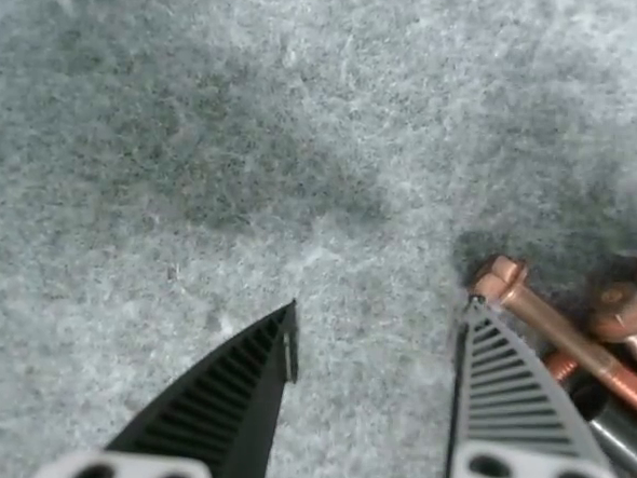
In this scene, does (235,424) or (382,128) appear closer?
(235,424)

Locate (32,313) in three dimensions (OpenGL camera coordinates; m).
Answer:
(-0.091, -0.024, -0.154)

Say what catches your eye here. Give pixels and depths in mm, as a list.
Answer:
- bolt (553, 328): 148 mm

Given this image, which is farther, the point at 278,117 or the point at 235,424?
the point at 278,117

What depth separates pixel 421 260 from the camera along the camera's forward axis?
0.512 feet

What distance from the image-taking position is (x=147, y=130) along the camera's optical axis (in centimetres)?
15.2

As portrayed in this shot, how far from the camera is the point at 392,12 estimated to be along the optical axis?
153 millimetres

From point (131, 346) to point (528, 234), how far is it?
0.132m

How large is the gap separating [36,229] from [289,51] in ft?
0.319

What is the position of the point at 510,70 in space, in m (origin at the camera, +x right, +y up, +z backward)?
(0.060, 0.053, -0.154)

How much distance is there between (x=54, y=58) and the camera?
0.495 ft

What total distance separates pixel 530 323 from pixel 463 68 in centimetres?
8.2

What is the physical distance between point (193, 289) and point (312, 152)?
0.058 m

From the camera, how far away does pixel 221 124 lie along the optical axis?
0.153 meters

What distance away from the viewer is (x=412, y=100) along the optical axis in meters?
0.154

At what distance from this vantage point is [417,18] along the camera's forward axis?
0.501 feet

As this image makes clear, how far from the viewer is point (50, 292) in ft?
0.505
